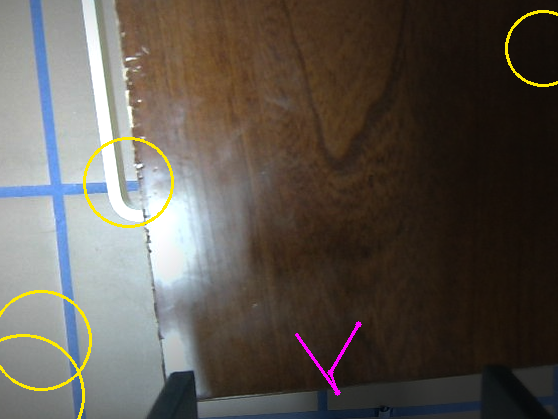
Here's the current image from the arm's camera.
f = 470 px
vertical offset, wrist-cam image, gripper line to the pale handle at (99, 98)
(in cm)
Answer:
11 centimeters up.
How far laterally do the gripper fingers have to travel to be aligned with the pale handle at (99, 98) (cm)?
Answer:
13 centimeters left.
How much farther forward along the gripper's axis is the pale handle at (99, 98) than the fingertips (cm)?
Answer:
13 centimeters.
